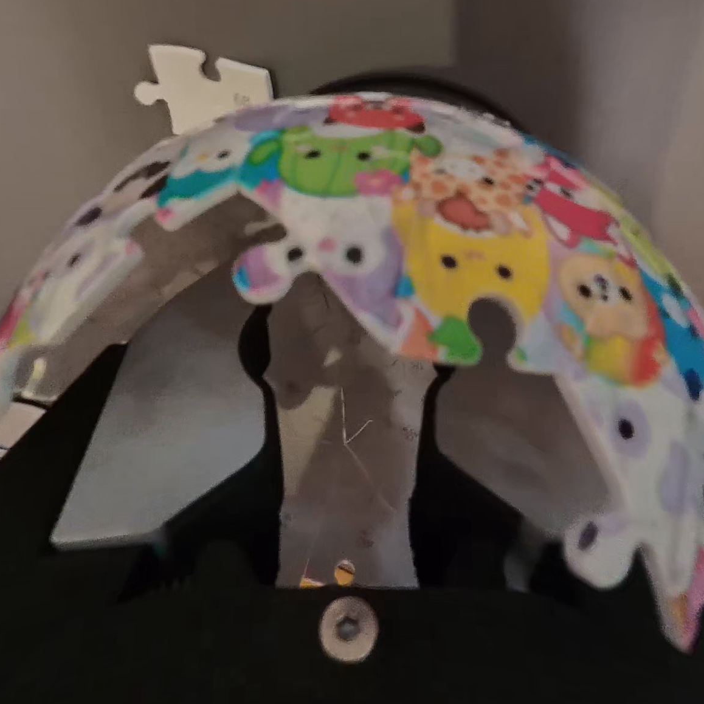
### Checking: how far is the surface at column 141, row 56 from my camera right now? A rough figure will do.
~12 centimeters.

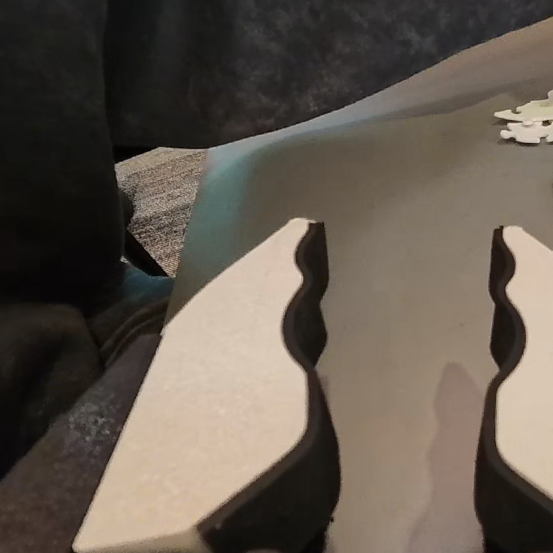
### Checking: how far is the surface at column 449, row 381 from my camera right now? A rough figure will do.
~20 centimeters.

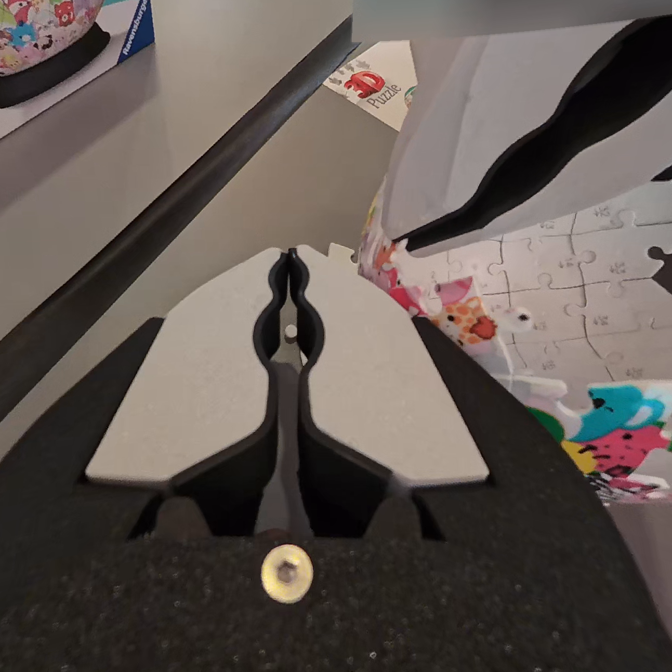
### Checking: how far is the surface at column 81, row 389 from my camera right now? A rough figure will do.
~7 centimeters.

